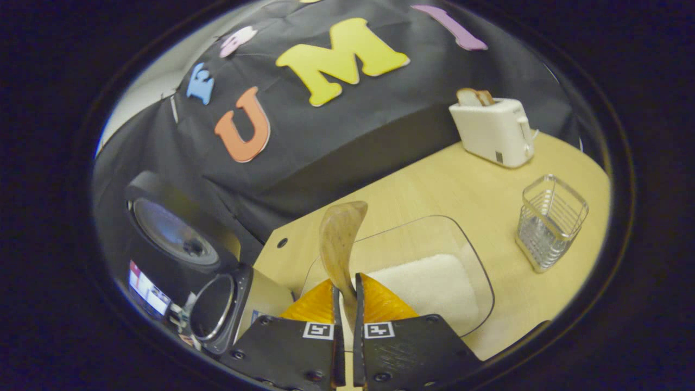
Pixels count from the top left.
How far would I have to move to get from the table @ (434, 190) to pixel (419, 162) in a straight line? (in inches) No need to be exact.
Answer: 9 in
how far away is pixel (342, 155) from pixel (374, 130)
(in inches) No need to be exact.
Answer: 6 in
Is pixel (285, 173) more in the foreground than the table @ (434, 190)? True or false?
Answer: false
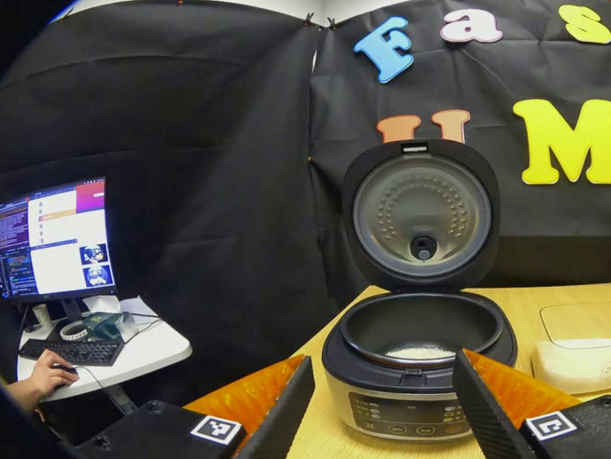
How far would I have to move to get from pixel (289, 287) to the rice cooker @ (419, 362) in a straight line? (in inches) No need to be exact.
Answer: 31 in
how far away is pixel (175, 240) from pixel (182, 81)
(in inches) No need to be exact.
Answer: 22 in
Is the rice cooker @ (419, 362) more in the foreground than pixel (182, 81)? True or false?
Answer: true
